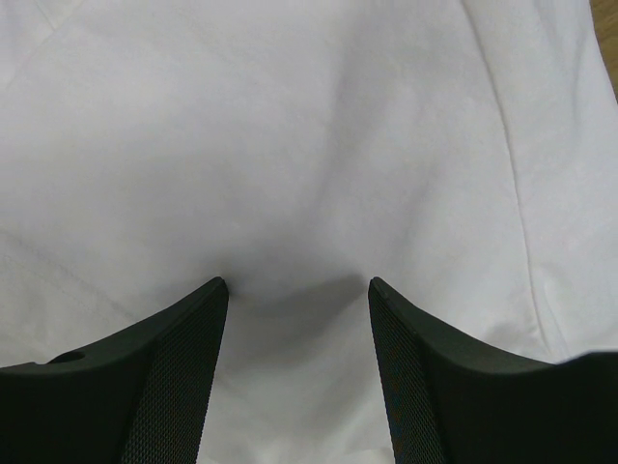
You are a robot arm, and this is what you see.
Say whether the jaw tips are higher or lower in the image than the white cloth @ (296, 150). lower
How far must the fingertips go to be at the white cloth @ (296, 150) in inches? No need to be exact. roughly 2 inches
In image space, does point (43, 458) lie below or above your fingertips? below
